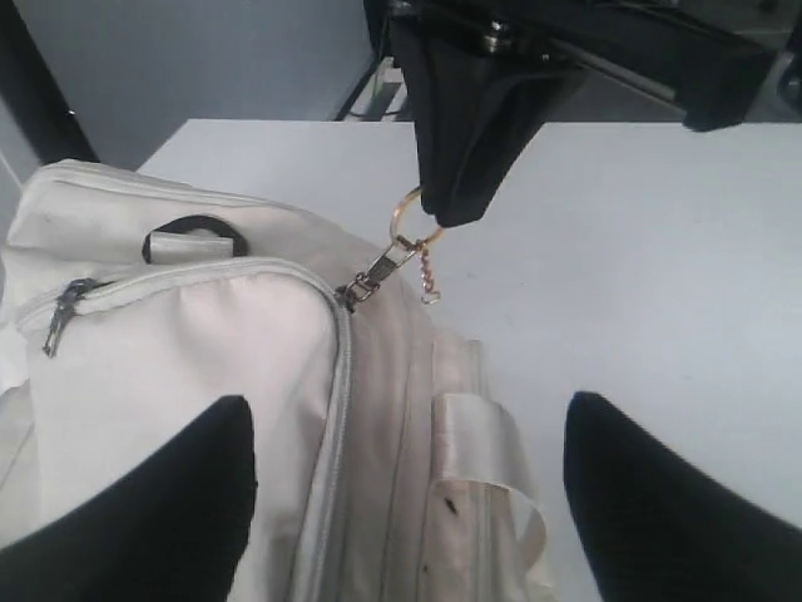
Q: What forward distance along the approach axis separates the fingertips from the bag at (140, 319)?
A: approx. 14.4 centimeters
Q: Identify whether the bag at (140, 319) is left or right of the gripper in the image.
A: left
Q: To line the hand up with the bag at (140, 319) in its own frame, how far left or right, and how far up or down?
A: left 11.3 centimeters, down 4.1 centimeters
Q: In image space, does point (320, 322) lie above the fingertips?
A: yes
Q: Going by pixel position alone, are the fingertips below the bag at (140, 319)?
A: yes
